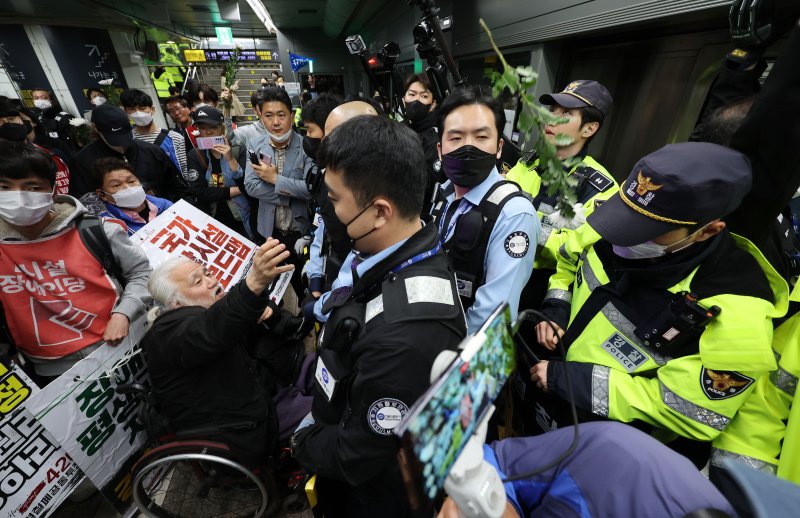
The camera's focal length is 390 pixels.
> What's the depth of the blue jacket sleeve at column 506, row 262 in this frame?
842 millimetres
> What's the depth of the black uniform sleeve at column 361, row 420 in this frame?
586 millimetres
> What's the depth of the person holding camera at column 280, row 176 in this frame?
1491 millimetres
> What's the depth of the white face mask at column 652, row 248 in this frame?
665 millimetres
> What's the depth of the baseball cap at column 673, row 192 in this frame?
608 millimetres
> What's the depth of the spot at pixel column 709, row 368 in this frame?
589 millimetres
